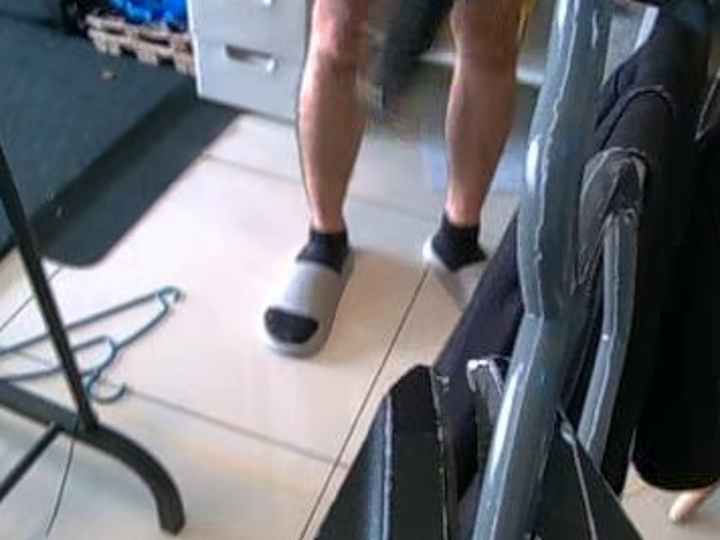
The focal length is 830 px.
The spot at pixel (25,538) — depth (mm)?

around 982mm

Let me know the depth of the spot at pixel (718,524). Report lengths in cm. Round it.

around 107cm

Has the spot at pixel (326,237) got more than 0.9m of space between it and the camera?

yep

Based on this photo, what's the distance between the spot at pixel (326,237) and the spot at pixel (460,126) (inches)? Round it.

around 11in

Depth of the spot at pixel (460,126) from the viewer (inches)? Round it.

around 48in

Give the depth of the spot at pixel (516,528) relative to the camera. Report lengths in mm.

around 69mm

